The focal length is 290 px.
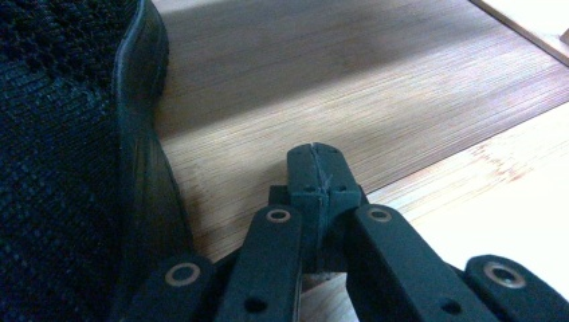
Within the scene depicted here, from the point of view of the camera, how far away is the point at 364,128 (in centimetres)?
13.3

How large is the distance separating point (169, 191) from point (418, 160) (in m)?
0.100

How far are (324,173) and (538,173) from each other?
0.352 ft

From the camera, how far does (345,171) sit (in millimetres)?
84

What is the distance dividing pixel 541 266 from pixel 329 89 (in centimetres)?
11.0

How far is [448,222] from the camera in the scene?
0.367ft

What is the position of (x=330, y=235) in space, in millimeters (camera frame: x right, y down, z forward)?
(13, 20, 79)

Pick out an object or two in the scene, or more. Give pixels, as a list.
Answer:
- black knit shoe [61, 167]

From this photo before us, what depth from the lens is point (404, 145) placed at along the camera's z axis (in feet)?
0.420

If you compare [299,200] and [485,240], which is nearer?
[299,200]

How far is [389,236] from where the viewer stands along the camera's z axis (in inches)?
2.49

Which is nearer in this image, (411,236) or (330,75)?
(411,236)

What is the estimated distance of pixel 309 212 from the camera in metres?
0.077

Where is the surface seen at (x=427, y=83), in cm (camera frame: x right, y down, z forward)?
(7.3, -4.0, 14.9)

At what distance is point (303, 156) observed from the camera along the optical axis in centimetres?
9.2

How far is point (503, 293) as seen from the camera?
50mm

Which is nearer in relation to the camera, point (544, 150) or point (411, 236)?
point (411, 236)

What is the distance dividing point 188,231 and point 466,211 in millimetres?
107
